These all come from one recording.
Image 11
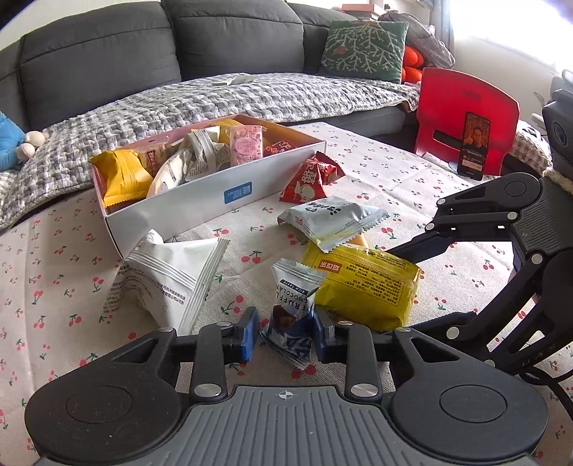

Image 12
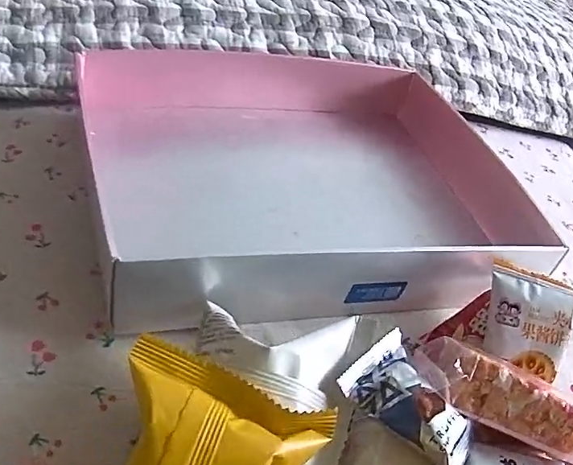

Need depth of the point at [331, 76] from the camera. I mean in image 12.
43.6 centimetres
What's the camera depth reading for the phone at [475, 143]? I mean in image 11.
49.8 centimetres
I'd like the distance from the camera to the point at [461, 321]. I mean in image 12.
29.2 centimetres
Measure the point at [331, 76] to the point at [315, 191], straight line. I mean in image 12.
11.0 centimetres
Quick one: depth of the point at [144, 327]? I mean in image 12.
25.8 centimetres
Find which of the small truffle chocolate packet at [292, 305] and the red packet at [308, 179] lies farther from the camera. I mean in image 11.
The red packet
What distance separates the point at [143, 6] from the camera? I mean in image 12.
42.3 centimetres
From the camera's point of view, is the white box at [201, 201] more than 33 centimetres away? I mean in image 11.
No
